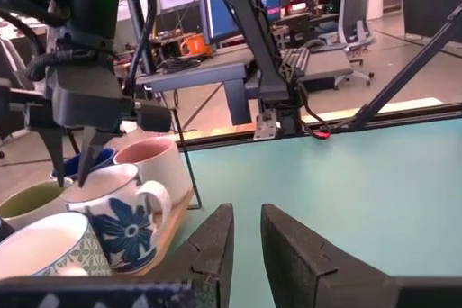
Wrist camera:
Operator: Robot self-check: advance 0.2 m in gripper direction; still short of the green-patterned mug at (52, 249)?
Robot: no
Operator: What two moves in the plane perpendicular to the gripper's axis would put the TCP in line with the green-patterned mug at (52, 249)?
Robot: left by 14.4 cm, then down by 8.6 cm
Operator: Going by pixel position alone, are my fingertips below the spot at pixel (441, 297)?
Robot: no
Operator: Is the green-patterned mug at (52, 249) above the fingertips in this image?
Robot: no
